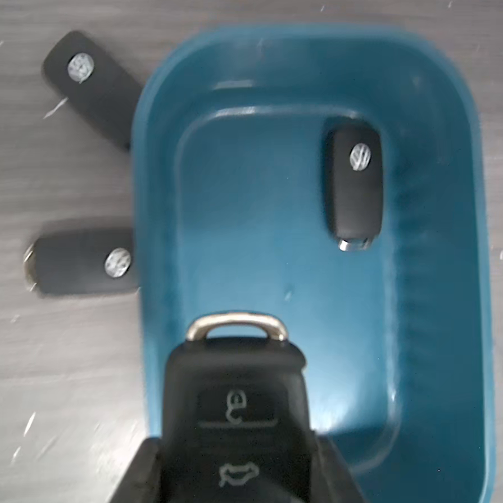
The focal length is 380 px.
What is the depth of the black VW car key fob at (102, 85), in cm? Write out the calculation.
Actual span ≈ 3.4 cm
Opposite edges: (77, 112), (121, 66)
Apparent span = √((121 − 77)² + (112 − 66)²) = 64 px
Distance = focal length × actual span ÷ apparent span = 380 × 3.4 ÷ 64 = 20.2 cm
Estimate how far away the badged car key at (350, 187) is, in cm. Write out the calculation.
Actual span ≈ 3.3 cm
Opposite edges: (326, 187), (383, 187)
Apparent span = 383 − 326 = 57 px
Distance = focal length × actual span ÷ apparent span = 380 × 3.3 ÷ 57 = 22.0 cm
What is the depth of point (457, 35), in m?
0.254
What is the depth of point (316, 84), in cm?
20.8
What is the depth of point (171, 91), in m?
0.178
